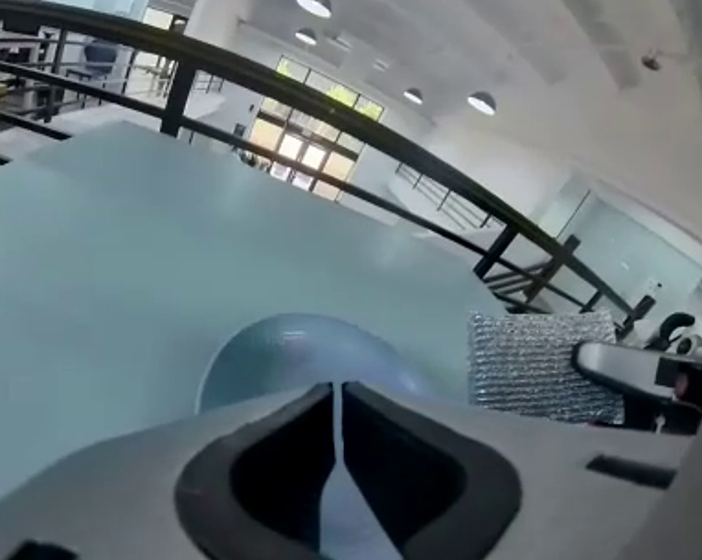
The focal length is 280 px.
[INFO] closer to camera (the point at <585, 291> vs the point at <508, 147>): the point at <585, 291>
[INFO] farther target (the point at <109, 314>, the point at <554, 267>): the point at <554, 267>
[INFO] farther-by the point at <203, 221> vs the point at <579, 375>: 23 cm
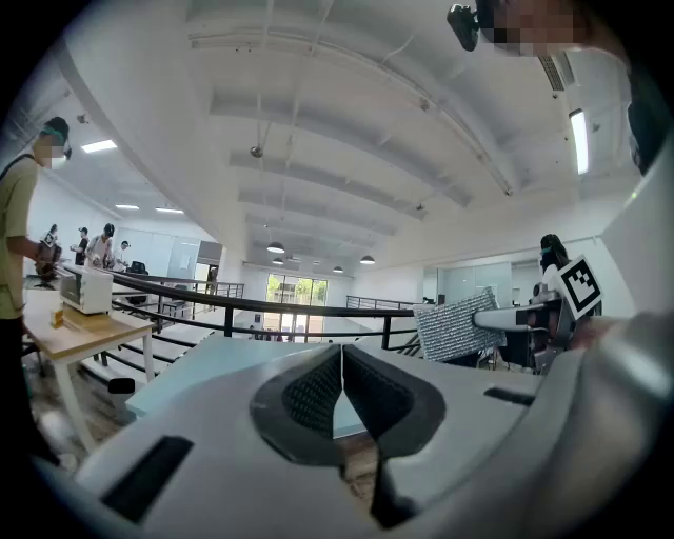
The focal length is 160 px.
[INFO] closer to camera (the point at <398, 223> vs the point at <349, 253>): the point at <398, 223>
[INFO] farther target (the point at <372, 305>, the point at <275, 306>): the point at <372, 305>
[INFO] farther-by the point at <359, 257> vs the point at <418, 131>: 503 cm
